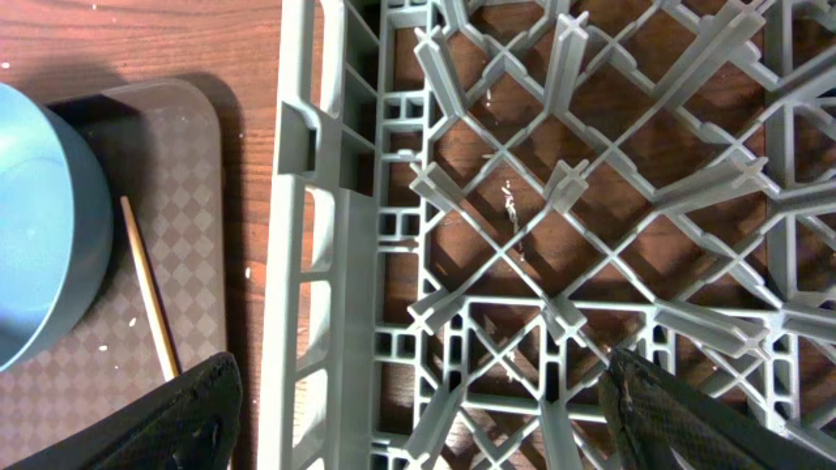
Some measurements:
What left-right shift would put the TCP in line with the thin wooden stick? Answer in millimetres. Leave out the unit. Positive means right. -192
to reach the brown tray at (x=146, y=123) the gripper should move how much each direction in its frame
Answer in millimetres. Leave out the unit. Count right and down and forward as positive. -195, -17, +236
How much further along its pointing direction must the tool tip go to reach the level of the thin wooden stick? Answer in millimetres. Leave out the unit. 186
